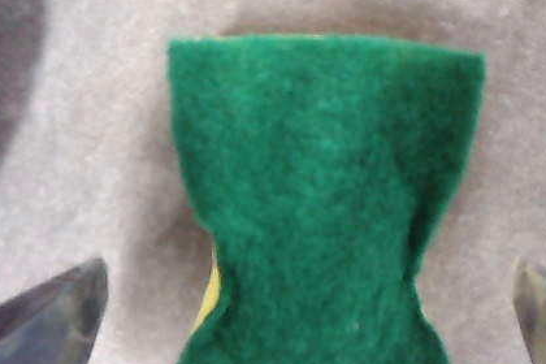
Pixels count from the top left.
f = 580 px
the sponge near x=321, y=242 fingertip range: 1.5cm.
